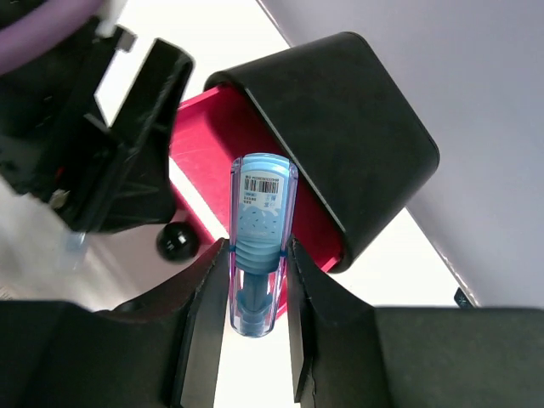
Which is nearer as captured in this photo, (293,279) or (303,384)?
(303,384)

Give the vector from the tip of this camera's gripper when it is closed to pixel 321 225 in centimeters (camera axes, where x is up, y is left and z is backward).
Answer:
(0.3, -4.7, -12.3)

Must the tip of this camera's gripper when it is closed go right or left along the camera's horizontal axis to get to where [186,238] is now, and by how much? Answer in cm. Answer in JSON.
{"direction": "left", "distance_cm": 5.3}

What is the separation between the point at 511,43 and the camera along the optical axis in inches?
16.18

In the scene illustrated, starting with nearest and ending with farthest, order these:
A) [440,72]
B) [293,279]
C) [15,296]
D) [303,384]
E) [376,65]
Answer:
1. [303,384]
2. [293,279]
3. [15,296]
4. [376,65]
5. [440,72]

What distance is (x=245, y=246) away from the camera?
0.132 metres

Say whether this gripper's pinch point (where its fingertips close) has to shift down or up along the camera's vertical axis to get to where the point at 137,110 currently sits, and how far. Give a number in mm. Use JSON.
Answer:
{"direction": "up", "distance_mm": 62}

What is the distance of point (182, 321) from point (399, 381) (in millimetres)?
50

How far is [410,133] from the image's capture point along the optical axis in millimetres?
342

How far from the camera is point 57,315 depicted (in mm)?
34

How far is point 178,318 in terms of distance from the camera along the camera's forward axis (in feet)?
0.217

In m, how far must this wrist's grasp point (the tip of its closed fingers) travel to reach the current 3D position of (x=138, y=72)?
0.098

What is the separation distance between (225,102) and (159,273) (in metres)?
0.195

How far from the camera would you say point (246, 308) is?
0.140 meters

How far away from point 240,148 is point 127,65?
0.238 m

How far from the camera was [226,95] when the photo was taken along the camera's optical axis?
271 millimetres

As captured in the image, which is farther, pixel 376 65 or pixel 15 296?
pixel 376 65

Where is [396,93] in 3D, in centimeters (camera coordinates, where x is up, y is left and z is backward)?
(12.4, -13.3, -35.4)

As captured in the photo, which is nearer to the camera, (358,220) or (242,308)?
(242,308)

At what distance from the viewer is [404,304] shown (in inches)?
20.41

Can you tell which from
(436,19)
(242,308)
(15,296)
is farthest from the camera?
(436,19)

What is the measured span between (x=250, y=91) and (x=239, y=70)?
25 millimetres

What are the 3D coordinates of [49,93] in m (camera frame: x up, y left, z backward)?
(0.049, 0.095, -0.140)

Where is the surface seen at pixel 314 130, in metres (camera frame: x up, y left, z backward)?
(0.065, -0.034, -0.274)

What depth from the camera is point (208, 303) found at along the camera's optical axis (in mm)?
96

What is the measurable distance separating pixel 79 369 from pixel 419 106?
581 millimetres

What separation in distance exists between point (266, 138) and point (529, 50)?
0.374 meters
